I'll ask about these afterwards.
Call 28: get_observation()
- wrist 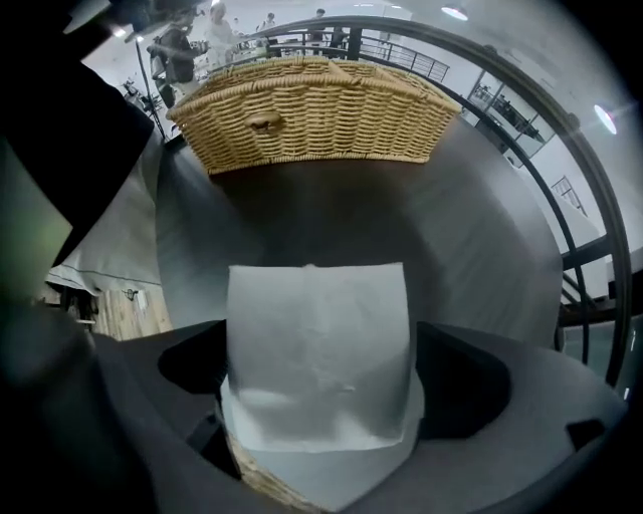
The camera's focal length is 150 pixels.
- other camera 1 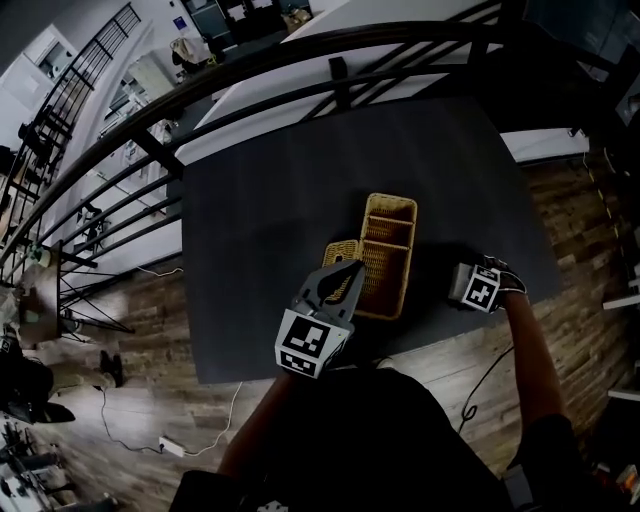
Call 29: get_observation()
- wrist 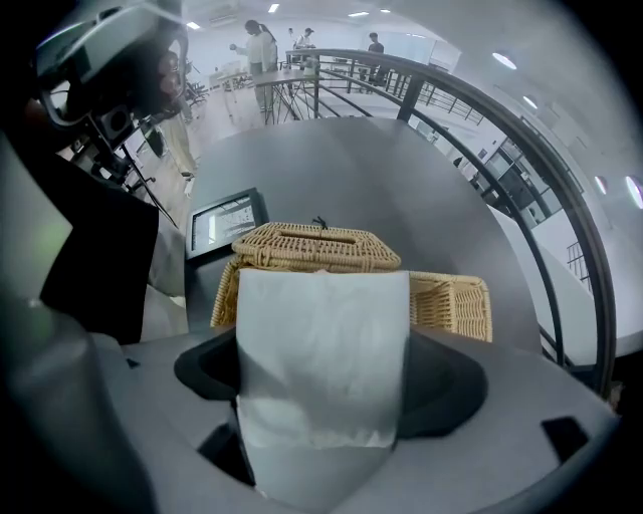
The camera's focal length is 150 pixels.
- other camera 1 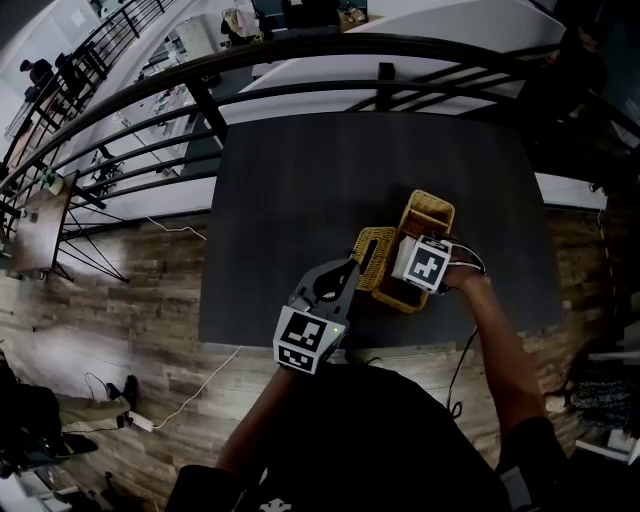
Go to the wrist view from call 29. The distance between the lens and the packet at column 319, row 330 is 6.3 cm.
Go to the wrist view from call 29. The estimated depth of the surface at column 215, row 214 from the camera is 27.1 cm.
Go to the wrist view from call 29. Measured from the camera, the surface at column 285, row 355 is 6.1 cm away.
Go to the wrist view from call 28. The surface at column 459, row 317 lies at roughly 24.3 cm from the camera.
